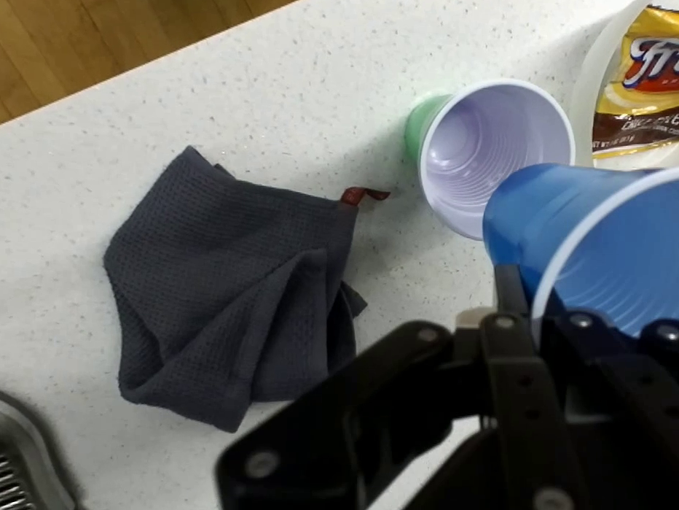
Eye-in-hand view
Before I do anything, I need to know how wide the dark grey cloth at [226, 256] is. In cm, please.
18.5 cm
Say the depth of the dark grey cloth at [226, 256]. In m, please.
0.386 m
